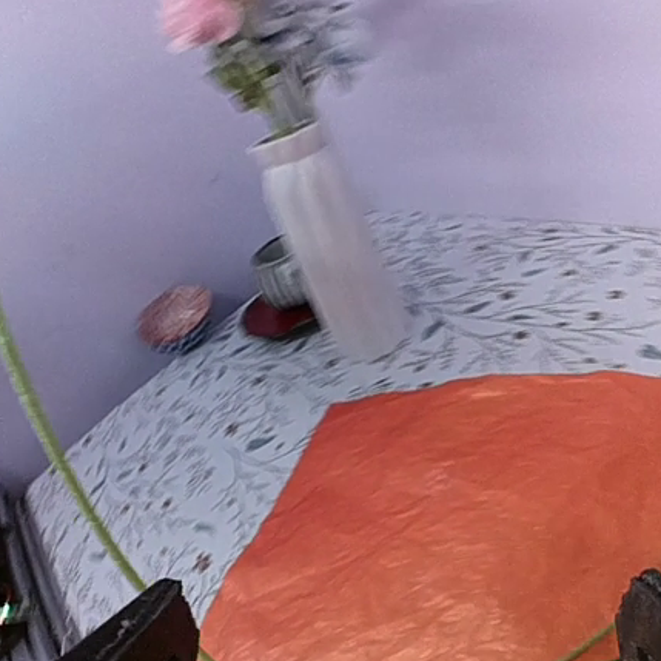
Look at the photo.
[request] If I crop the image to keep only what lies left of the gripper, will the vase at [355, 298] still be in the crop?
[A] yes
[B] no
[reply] A
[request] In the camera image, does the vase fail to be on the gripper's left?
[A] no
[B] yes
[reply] A
